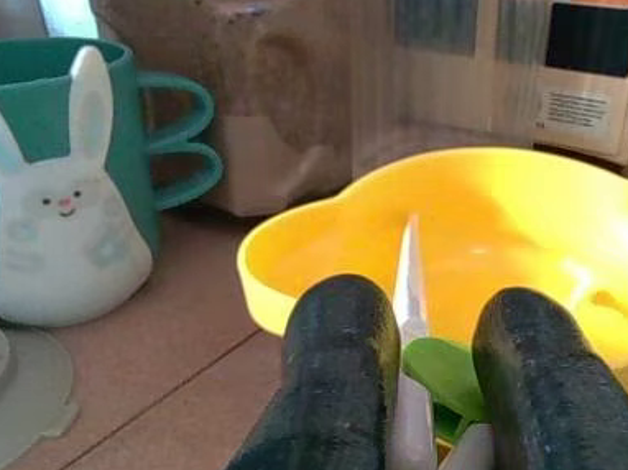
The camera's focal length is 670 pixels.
Less than 0.6 m between the lens and the spot at (x=482, y=4)?
a. Yes
b. No
Answer: a. Yes
Can you tell how far the spot at (x=94, y=362) is from the camera?
a. 0.112 m
b. 0.239 m
Answer: b. 0.239 m
I want to know how far the brown jar near (x=214, y=63) is from the spot at (x=27, y=368).
a. 0.135 m
b. 0.063 m
Answer: a. 0.135 m
Tell me which of the spot at (x=27, y=368) and the spot at (x=55, y=27) sits nearer to the lens.
a. the spot at (x=27, y=368)
b. the spot at (x=55, y=27)
Answer: a. the spot at (x=27, y=368)
Say the depth of the spot at (x=311, y=442).
a. 0.104 m
b. 0.060 m
Answer: b. 0.060 m
Is the brown jar near (x=214, y=63) less than 0.5 m from the camera?
a. Yes
b. No
Answer: a. Yes
